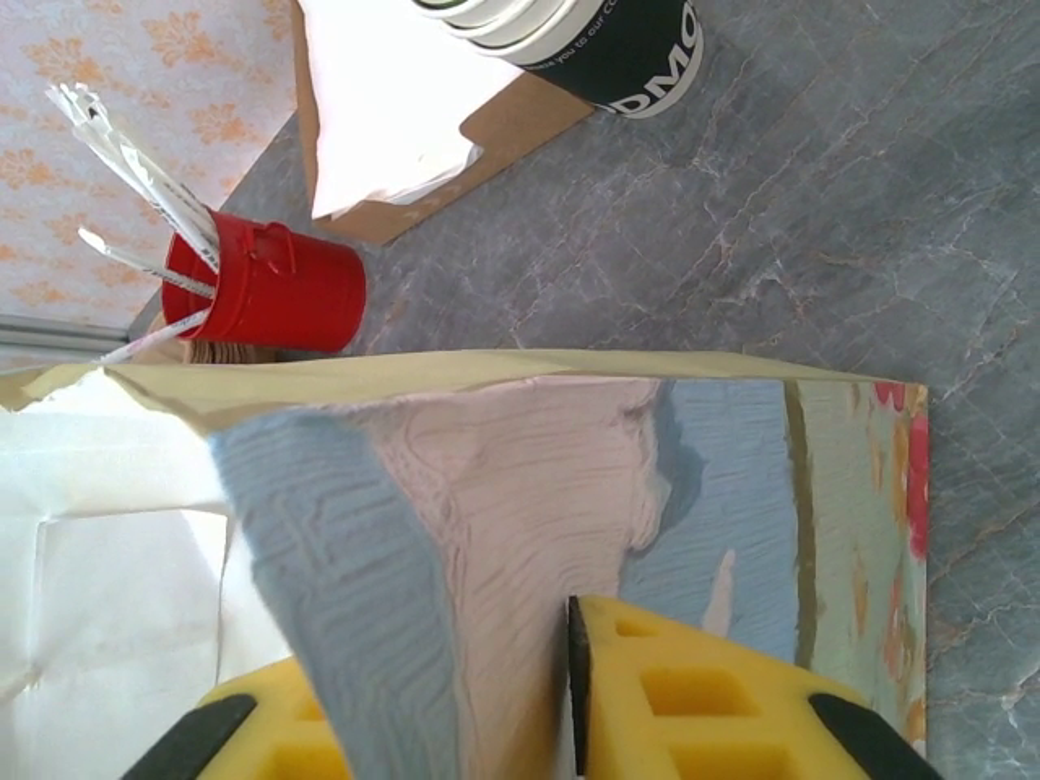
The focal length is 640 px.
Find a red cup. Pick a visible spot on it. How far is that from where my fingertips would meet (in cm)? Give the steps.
Where the fingertips would meet: pixel (529, 623), depth ≈ 9.3 cm
Red cup: pixel (290, 288), depth ≈ 44.9 cm
Ahead = object depth − fingertip depth = 44.9 − 9.3 = 35.6 cm
Right of the fingertips ≈ -16.8 cm
Down from the fingertips ≈ -10.3 cm
Straight-line distance = √(ahead² + right² + down²) = √(35.6² + (-16.8)² + (-10.3)²) = 40.7 cm
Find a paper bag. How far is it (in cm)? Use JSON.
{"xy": [428, 499], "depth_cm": 6.7}
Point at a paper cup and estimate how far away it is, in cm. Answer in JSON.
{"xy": [626, 56], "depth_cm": 28.6}
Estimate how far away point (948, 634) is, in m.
0.244
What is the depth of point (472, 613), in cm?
7.1
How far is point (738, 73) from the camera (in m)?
0.313
